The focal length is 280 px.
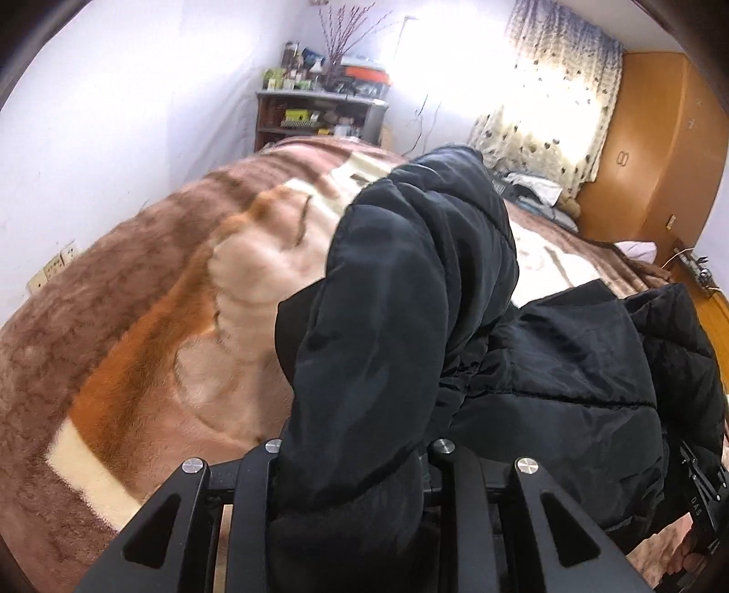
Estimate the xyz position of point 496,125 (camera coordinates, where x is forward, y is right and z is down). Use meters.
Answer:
(1.280, 0.838, -1.195)

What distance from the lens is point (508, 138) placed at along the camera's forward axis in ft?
4.33

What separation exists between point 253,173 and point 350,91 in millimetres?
1295

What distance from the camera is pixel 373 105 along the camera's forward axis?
1225mm

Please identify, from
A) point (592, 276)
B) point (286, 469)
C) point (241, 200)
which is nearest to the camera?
point (286, 469)

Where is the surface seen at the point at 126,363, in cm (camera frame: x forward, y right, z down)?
(20.8, -23.7, 4.5)

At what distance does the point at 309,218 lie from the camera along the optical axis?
1.546 feet

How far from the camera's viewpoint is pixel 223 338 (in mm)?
264

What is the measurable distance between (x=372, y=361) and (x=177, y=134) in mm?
1439

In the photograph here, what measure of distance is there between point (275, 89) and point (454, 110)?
1142 mm

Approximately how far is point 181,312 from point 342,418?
0.893 ft

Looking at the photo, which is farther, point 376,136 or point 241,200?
point 376,136

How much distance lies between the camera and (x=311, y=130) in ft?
4.51

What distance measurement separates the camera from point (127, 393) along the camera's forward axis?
192 millimetres

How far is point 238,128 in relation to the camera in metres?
1.24

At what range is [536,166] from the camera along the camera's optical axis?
1.44 m

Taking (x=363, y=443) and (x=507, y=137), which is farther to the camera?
(x=507, y=137)
